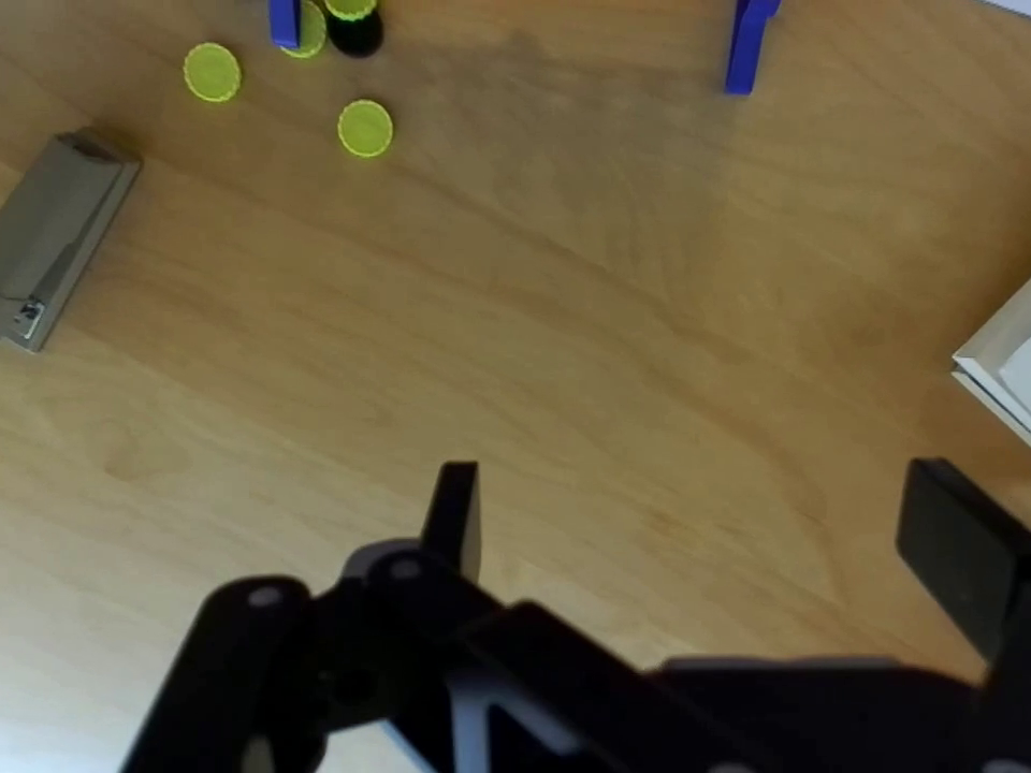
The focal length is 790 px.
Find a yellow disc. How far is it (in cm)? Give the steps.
Location: (209, 62)
Edges: (212, 43), (212, 101)
Apparent span = 101 − 43 = 58 px
Physical span ≈ 3.2 cm
Distance = focal length × physical span ÷ apparent span = 790 × 3.2 ÷ 58 = 43.6 cm
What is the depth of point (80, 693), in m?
0.55
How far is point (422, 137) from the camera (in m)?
0.47
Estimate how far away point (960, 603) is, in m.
0.14
